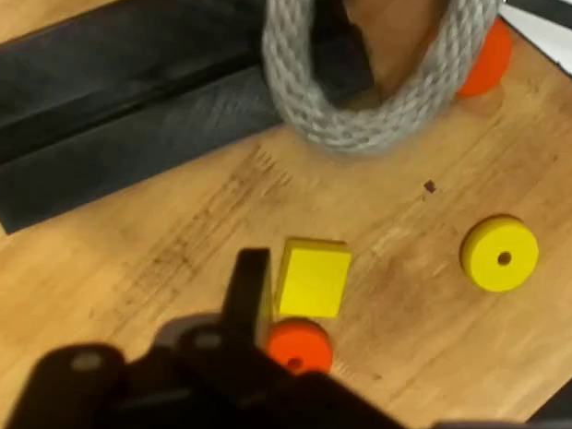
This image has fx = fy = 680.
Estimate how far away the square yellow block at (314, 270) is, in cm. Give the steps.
Actual size ≈ 3.5 cm
Opposite edges: (309, 317), (318, 241)
Size in pixels = sqrt((318 - 309)^2 + (317 - 241)^2) = 77 px
Depth = focal length * actual size / size in pixels = 680 * 3.5 / 77 = 30.9 cm
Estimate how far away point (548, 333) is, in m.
0.353
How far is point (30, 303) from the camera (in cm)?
27.3
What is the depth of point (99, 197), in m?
0.253
